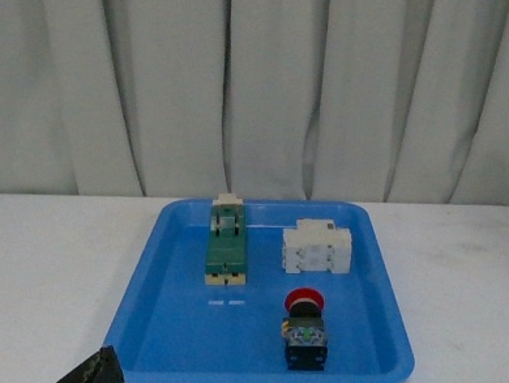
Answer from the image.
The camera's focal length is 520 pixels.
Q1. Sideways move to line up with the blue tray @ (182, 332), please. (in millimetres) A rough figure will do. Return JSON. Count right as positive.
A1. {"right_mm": -100}

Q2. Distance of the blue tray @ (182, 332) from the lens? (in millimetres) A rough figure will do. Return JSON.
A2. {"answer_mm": 508}

